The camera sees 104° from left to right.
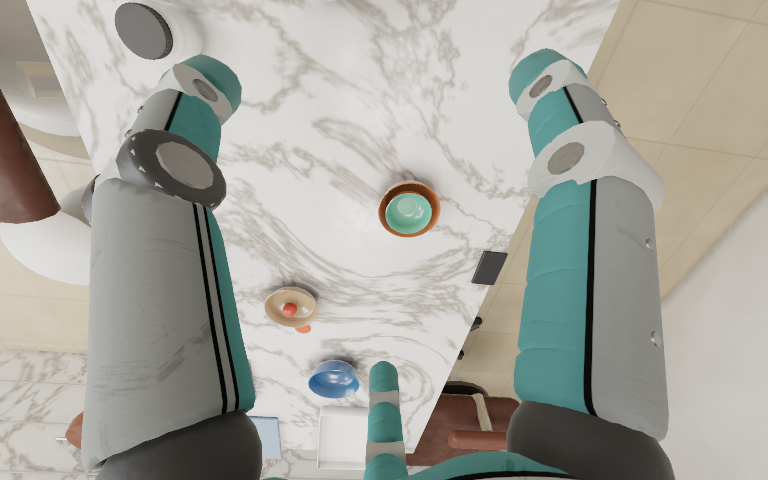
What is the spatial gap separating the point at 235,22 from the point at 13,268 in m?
2.25

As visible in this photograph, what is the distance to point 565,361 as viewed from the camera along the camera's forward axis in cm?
4.1

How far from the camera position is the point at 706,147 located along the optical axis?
4.499 ft

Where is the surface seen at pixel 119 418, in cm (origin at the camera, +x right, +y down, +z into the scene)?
(-3.1, 2.1, 3.5)

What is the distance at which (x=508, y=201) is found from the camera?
2.052 feet

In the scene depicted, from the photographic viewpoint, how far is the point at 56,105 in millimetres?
1099

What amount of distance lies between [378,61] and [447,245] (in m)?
0.39

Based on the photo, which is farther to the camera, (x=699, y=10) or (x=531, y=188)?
(x=699, y=10)

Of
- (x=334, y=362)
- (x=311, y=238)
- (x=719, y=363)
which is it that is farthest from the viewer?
(x=719, y=363)

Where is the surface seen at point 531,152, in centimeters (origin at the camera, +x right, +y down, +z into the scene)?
(27.8, -16.5, 56.8)

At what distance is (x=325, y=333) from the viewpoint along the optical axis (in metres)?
0.84

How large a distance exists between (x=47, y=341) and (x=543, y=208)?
121.05 inches

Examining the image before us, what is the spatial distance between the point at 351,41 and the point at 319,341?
73.2 cm

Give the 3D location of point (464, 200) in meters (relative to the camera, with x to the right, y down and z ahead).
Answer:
(0.166, -0.082, 0.622)

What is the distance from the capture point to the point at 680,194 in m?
1.50

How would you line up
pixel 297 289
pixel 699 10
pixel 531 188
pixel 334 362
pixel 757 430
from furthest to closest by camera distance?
1. pixel 757 430
2. pixel 699 10
3. pixel 334 362
4. pixel 297 289
5. pixel 531 188

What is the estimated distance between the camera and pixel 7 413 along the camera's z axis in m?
1.74

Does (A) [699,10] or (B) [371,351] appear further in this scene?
(A) [699,10]

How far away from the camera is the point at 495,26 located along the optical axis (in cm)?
45.7

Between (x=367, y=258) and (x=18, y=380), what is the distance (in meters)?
2.69

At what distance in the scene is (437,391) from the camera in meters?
1.03

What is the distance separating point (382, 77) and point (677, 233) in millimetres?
1979

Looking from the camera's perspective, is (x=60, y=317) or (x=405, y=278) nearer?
(x=405, y=278)
